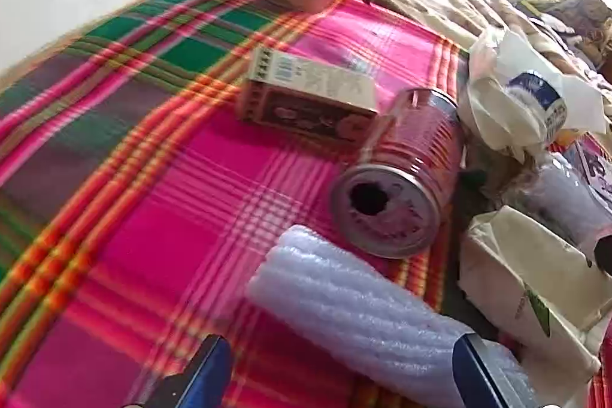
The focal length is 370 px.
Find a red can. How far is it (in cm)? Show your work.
Location: (391, 199)
Edges: (358, 152), (452, 192)
Span in the image = √((452 − 358)² + (192 − 152)²) = 102 px
Real span ≈ 4.2 cm
Distance from the camera = focal length × real span / span in the image = 370 × 4.2 / 102 = 15.2 cm
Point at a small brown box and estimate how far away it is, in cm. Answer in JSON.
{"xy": [294, 93], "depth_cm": 17.0}
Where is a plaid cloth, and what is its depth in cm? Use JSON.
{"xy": [58, 263], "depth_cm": 11.1}
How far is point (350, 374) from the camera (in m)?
0.133
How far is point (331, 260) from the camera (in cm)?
11.8
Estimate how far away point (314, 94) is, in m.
0.171
